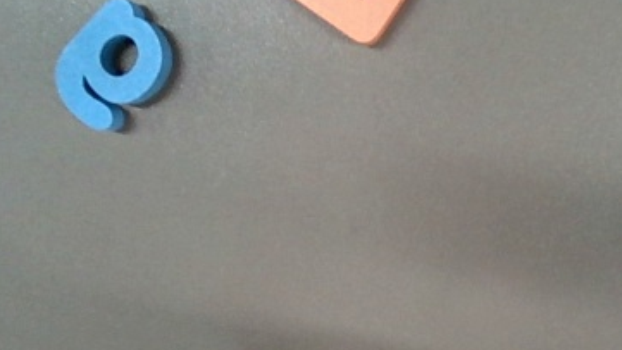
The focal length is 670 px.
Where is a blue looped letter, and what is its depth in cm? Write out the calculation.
Location: (92, 88)
Opposite edges: (70, 109), (154, 25)
Apparent size = √((154 − 70)² + (109 − 25)²) = 119 px
Real size ≈ 3.4 cm
Depth = focal length × real size ÷ apparent size = 670 × 3.4 ÷ 119 = 19.1 cm
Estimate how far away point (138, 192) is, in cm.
19.4
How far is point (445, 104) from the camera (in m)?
0.180
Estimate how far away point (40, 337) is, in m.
0.208
